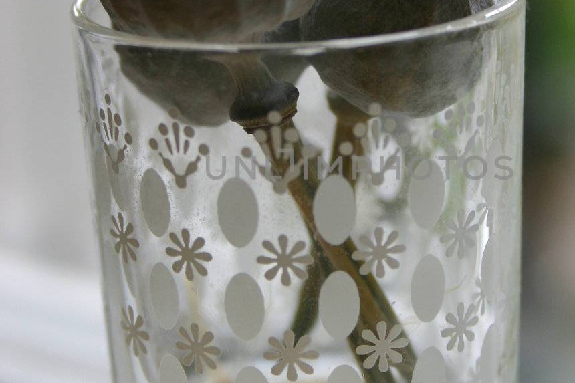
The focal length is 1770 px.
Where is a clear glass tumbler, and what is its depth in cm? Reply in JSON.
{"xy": [313, 309], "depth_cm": 26.6}
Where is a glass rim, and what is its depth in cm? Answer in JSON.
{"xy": [301, 47], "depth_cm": 24.6}
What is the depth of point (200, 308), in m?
0.267
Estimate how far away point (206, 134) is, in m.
0.256
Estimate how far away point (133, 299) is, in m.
0.274
